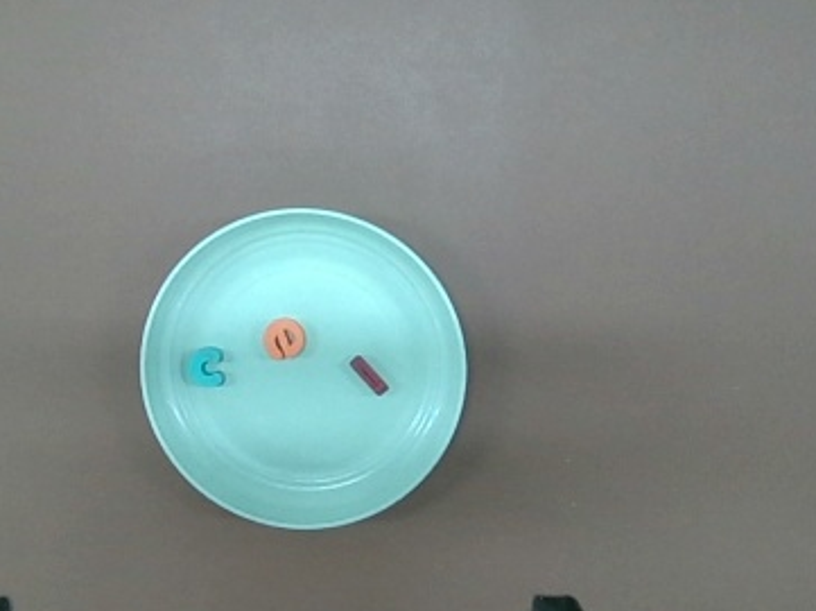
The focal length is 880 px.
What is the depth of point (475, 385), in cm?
55.3
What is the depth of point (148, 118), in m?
0.55
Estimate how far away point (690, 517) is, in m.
0.56
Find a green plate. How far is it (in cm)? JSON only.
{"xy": [294, 444], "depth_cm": 55.5}
